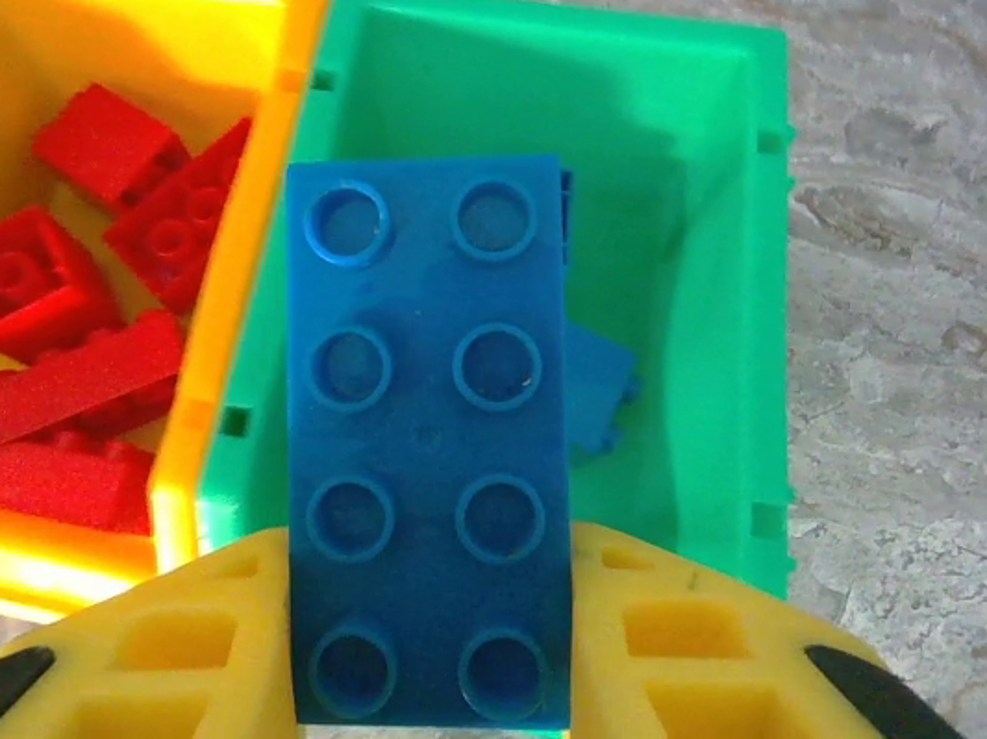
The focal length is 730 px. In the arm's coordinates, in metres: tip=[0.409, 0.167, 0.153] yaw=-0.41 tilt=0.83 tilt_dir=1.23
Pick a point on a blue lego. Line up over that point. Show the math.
Blue lego: pixel (430, 586)
Going straight down, the gripper lands at: (427, 569)
Offset right in the image ≈ 0.001 m
Offset up in the image ≈ -0.002 m
Image right, in the arm's axes = (cos(yaw), sin(yaw)) = (cos(-0.41), sin(-0.41)) = (0.917, -0.399)
Image up, in the arm's axes = (-sin(yaw), cos(yaw)) = (0.399, 0.917)
Move = offset right · image right + offset up · image up = 0.001 · (0.917, -0.399) + (-0.002) · (0.399, 0.917) = (0.000, -0.002) m
Target = tip + move = (0.409, 0.167) + (0.000, -0.002) = (0.409, 0.165) m
Distance to move = √(0.000² + (-0.002)²) = 0.002 m
Lined up before moving (within 0.02 m)? 0.002 < 0.02, so yes
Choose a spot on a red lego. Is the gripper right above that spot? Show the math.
Red lego: pixel (28, 286)
Going straight down, the gripper lands at: (427, 569)
Offset right in the image ≈ -0.123 m
Offset up in the image ≈ 0.083 m
Image right, in the arm's axes = (cos(yaw), sin(yaw)) = (cos(-0.41), sin(-0.41)) = (0.917, -0.399)
Image up, in the arm's axes = (-sin(yaw), cos(yaw)) = (0.399, 0.917)
Move = offset right · image right + offset up · image up = -0.123 · (0.917, -0.399) + 0.083 · (0.399, 0.917) = (-0.080, 0.125) m
Target = tip + move = (0.409, 0.167) + (-0.080, 0.125) = (0.329, 0.292) m
Distance to move = √((-0.080)² + 0.125²) = 0.148 m
Lined up (within 0.02 m)? 0.148 ≥ 0.02, so no
